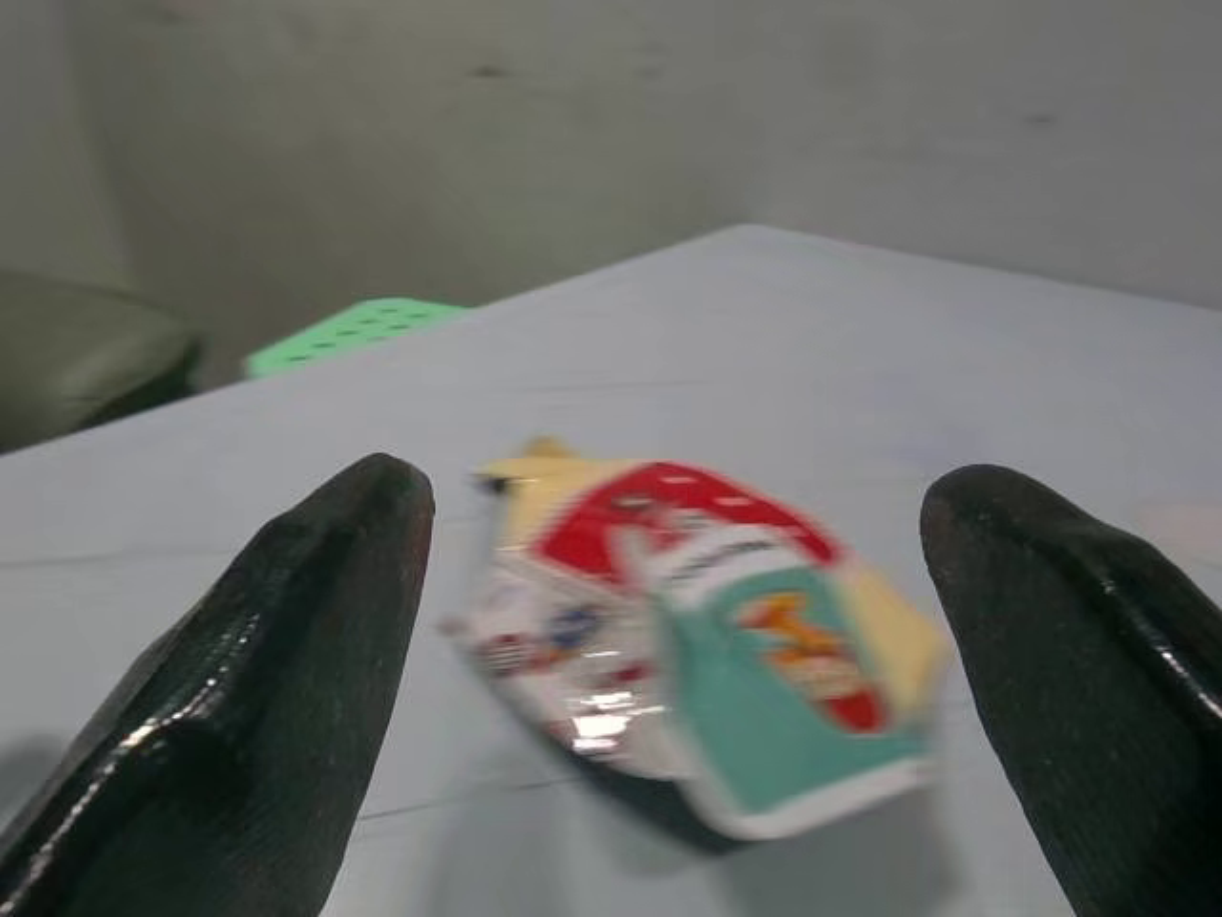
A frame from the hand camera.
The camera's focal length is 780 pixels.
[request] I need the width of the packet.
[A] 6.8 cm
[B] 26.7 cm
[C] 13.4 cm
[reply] C
